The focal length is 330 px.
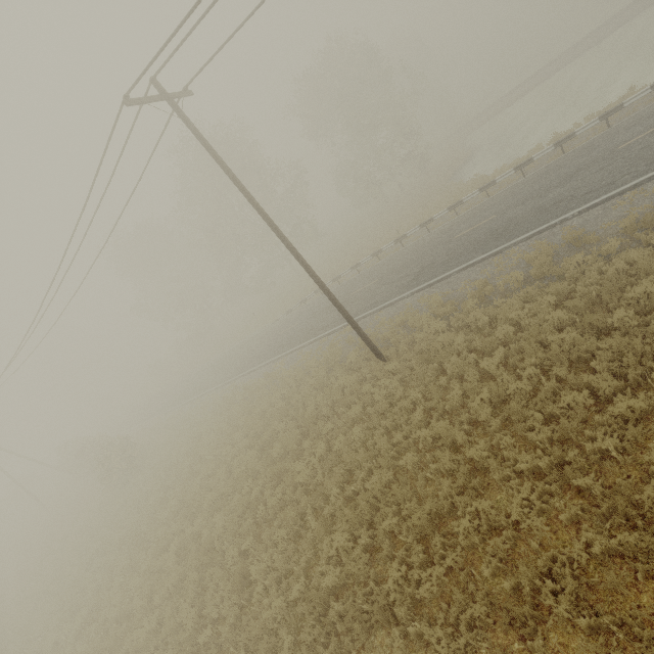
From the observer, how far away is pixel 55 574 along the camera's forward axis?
19016 mm

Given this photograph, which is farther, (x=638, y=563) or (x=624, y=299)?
(x=624, y=299)

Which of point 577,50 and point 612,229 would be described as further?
point 577,50

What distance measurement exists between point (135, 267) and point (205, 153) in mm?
18484

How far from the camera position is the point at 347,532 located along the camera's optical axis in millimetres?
8828

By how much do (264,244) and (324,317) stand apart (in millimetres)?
16255

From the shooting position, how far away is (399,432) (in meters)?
9.91

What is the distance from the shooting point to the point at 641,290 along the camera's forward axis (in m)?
8.01

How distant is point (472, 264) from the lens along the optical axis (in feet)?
49.4

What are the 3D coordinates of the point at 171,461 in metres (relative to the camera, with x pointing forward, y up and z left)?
(21.03, -8.64, 10.02)

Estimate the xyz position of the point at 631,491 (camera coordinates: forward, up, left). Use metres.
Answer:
(5.78, -2.90, -5.37)

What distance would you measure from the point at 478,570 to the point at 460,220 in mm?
18428

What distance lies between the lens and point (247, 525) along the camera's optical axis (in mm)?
10945

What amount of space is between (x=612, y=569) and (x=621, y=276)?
294 inches

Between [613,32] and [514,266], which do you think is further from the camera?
[613,32]

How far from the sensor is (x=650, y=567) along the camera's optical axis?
4922 millimetres

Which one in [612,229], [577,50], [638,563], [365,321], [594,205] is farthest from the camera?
[577,50]

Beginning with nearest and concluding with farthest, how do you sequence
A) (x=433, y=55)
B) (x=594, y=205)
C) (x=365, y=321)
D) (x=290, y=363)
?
(x=594, y=205)
(x=365, y=321)
(x=290, y=363)
(x=433, y=55)

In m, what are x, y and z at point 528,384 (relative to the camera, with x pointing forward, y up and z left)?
(8.47, -1.50, -5.23)

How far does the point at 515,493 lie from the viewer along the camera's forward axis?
6734 millimetres
